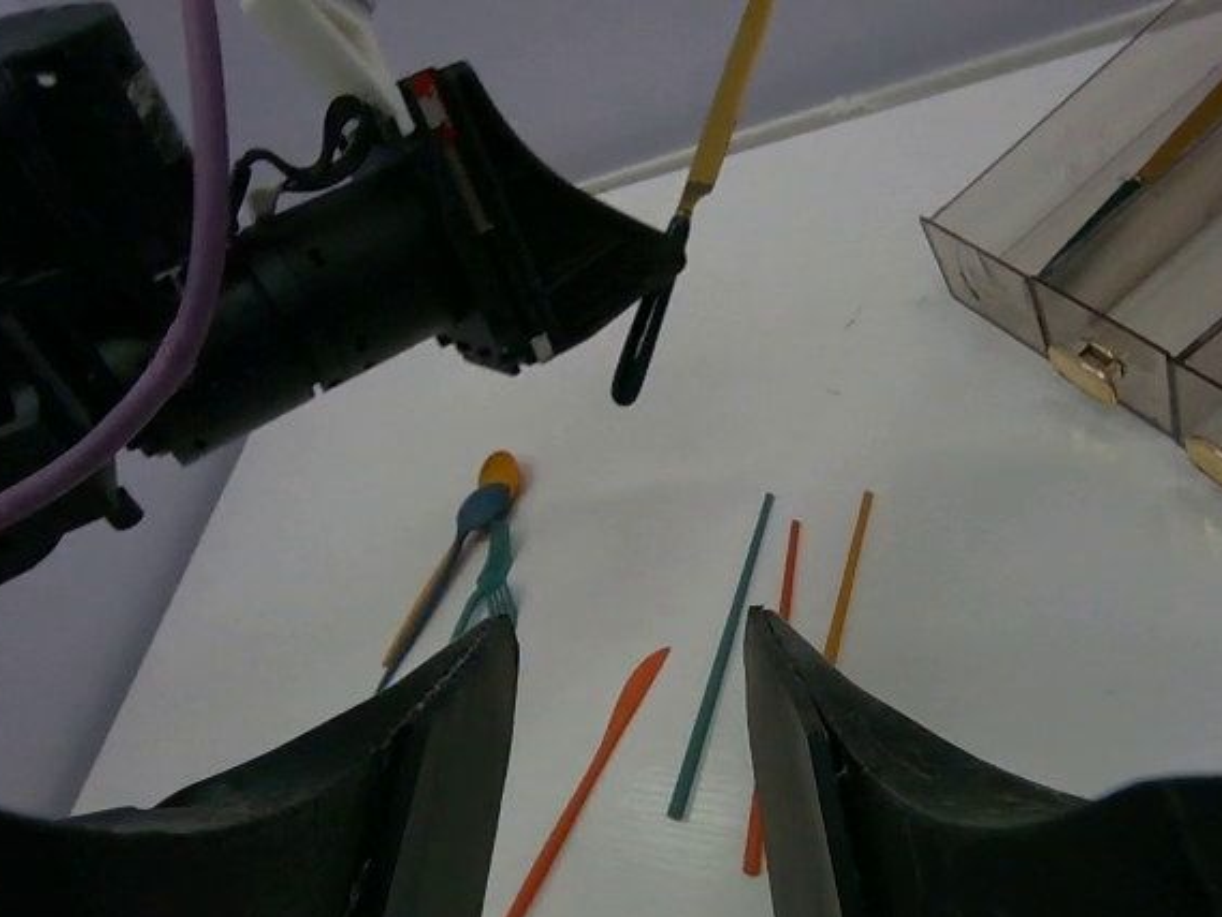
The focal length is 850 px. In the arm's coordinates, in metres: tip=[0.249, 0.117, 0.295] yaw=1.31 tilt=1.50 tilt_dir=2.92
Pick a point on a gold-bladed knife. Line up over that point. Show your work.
Gold-bladed knife: at (724, 112)
Spot straight below the gripper: (994, 902)
Gap right in the image ≈ 0.004 m
Gap up in the image ≈ 0.257 m
Image right, in the arm's axes = (cos(yaw), sin(yaw)) = (cos(1.31), sin(1.31)) = (0.258, 0.966)
Image up, in the arm's axes = (-sin(yaw), cos(yaw)) = (-0.966, 0.258)
Move = gap right × image right + gap up × image up = 0.004 × (0.258, 0.966) + 0.257 × (-0.966, 0.258) = (-0.247, 0.070) m
Goal = tip + move = (0.249, 0.117) + (-0.247, 0.070) = (0.002, 0.187) m
Length of the move = √((-0.247)² + 0.070²) = 0.257 m
Already lined up (within 0.02 m)? 0.257 ≥ 0.02, so no
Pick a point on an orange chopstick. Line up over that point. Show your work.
Orange chopstick: at (647, 671)
Spot straight below the gripper: (994, 902)
Gap right in the image ≈ -0.160 m
Gap up in the image ≈ 0.139 m
Image right, in the arm's axes = (cos(yaw), sin(yaw)) = (cos(1.31), sin(1.31)) = (0.258, 0.966)
Image up, in the arm's axes = (-sin(yaw), cos(yaw)) = (-0.966, 0.258)
Move = gap right × image right + gap up × image up = -0.160 × (0.258, 0.966) + 0.139 × (-0.966, 0.258) = (-0.176, -0.119) m
Goal = tip + move = (0.249, 0.117) + (-0.176, -0.119) = (0.073, -0.002) m
Length of the move = √((-0.176)² + (-0.119)²) = 0.212 m
Already lined up (within 0.02 m)? 0.212 ≥ 0.02, so no
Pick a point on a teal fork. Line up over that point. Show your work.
Teal fork: at (490, 595)
Spot straight below the gripper: (994, 902)
Gap right in the image ≈ -0.278 m
Gap up in the image ≈ 0.221 m
Image right, in the arm's axes = (cos(yaw), sin(yaw)) = (cos(1.31), sin(1.31)) = (0.258, 0.966)
Image up, in the arm's axes = (-sin(yaw), cos(yaw)) = (-0.966, 0.258)
Move = gap right × image right + gap up × image up = -0.278 × (0.258, 0.966) + 0.221 × (-0.966, 0.258) = (-0.285, -0.212) m
Goal = tip + move = (0.249, 0.117) + (-0.285, -0.212) = (-0.036, -0.095) m
Length of the move = √((-0.285)² + (-0.212)²) = 0.355 m
Already lined up (within 0.02 m)? 0.355 ≥ 0.02, so no
